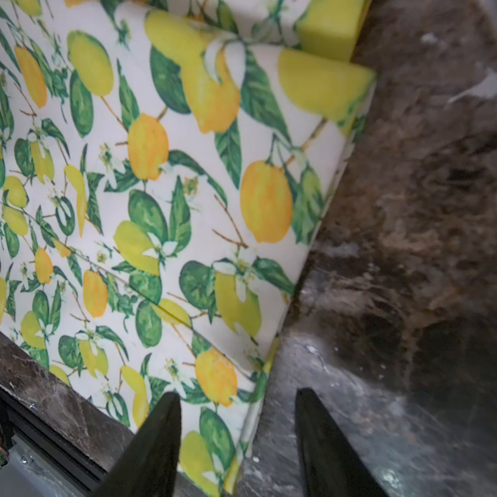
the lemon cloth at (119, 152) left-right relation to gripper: Left
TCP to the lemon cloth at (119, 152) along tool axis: 5.5 centimeters
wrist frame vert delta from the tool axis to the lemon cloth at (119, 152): 6.9 centimeters up
